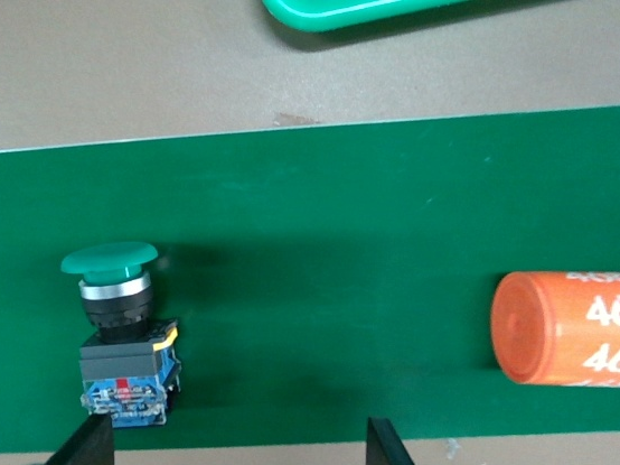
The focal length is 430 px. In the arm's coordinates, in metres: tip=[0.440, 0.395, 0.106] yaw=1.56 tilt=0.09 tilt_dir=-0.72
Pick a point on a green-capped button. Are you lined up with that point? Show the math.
Green-capped button: at (106, 263)
Going straight down, the gripper lands at: (253, 381)
Gap right in the image ≈ -0.055 m
Gap up in the image ≈ 0.060 m
Image right, in the arm's axes = (cos(yaw), sin(yaw)) = (cos(1.56), sin(1.56)) = (0.011, 1.000)
Image up, in the arm's axes = (-sin(yaw), cos(yaw)) = (-1.000, 0.011)
Move = gap right × image right + gap up × image up = -0.055 × (0.011, 1.000) + 0.060 × (-1.000, 0.011) = (-0.061, -0.054) m
Goal = tip + move = (0.440, 0.395) + (-0.061, -0.054) = (0.379, 0.341) m
Length of the move = √((-0.061)² + (-0.054)²) = 0.081 m
Lined up (within 0.02 m)? 0.081 ≥ 0.02, so no
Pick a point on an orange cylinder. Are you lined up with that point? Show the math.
Orange cylinder: at (559, 324)
Going straight down, the gripper lands at: (253, 381)
Gap right in the image ≈ 0.114 m
Gap up in the image ≈ 0.040 m
Image right, in the arm's axes = (cos(yaw), sin(yaw)) = (cos(1.56), sin(1.56)) = (0.011, 1.000)
Image up, in the arm's axes = (-sin(yaw), cos(yaw)) = (-1.000, 0.011)
Move = gap right × image right + gap up × image up = 0.114 × (0.011, 1.000) + 0.040 × (-1.000, 0.011) = (-0.039, 0.114) m
Goal = tip + move = (0.440, 0.395) + (-0.039, 0.114) = (0.401, 0.509) m
Length of the move = √((-0.039)² + 0.114²) = 0.120 m
Lined up (within 0.02 m)? 0.120 ≥ 0.02, so no
